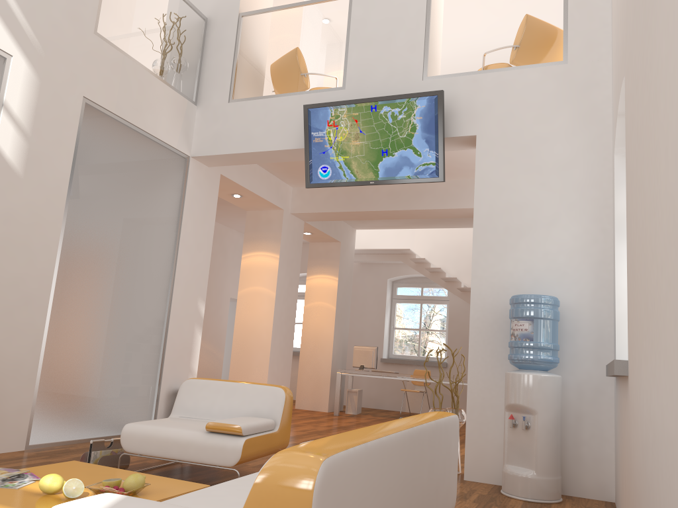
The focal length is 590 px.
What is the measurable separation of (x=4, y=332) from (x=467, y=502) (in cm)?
361

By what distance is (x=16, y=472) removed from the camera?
3115 millimetres

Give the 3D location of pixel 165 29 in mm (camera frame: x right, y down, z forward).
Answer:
(-1826, -2371, 6194)

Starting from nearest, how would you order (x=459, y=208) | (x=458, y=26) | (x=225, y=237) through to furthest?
1. (x=458, y=26)
2. (x=459, y=208)
3. (x=225, y=237)

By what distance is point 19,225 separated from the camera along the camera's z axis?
457 centimetres

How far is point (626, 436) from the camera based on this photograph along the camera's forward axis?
10.5 ft

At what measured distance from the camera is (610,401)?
4513 mm

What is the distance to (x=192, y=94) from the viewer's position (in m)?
6.61

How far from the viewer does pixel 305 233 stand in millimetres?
10056

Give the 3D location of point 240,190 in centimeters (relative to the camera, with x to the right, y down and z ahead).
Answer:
(-130, -84, 777)

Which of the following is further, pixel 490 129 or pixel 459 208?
pixel 459 208

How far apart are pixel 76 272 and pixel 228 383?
69.1 inches

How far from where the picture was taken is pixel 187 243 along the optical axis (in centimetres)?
650

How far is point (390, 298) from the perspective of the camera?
12.3 meters

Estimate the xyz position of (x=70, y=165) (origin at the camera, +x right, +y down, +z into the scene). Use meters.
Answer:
(-2.30, -0.76, 5.02)

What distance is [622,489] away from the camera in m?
3.51

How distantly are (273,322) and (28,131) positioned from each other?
174 inches

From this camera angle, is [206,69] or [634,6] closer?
[634,6]

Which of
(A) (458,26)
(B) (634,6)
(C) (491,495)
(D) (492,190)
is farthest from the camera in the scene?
(A) (458,26)

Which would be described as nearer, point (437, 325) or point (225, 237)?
point (225, 237)

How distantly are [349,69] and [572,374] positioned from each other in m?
3.59

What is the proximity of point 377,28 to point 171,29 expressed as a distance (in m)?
2.21

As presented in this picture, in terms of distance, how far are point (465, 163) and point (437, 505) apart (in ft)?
17.3
